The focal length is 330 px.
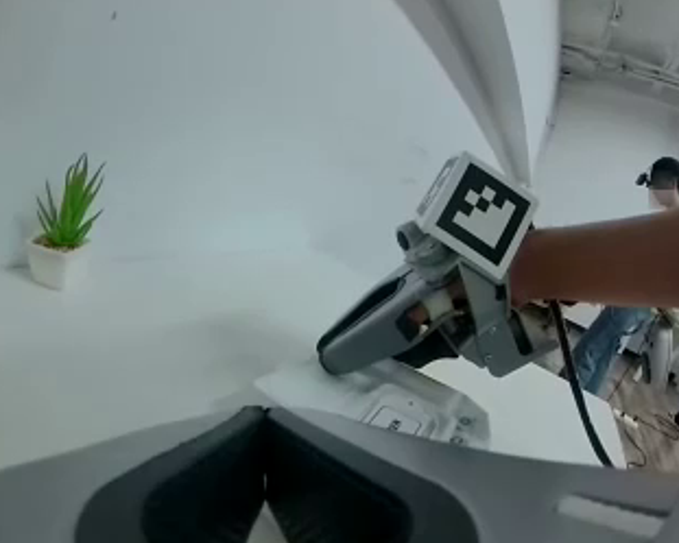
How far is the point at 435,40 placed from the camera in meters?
0.83

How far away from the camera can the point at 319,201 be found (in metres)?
0.68

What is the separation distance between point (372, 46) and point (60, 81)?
0.59m

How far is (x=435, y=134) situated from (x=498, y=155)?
4.804 ft

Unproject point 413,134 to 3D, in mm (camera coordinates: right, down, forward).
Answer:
(226, -395, 928)

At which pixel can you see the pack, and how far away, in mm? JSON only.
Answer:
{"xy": [420, 413], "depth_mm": 231}

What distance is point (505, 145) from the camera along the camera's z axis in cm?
232.0

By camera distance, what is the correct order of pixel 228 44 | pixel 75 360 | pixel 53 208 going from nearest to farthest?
pixel 75 360 → pixel 53 208 → pixel 228 44

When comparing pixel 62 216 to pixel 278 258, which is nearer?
pixel 62 216

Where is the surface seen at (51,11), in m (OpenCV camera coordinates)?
(-0.257, -0.248, 0.180)

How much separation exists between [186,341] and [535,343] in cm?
29.3

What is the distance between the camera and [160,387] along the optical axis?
0.716ft

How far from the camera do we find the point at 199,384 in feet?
0.78

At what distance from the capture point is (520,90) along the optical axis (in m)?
1.28

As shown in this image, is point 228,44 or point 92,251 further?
point 228,44

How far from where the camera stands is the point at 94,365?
20.4 centimetres

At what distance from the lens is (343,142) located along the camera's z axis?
2.176ft

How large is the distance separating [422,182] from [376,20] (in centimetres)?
61.5
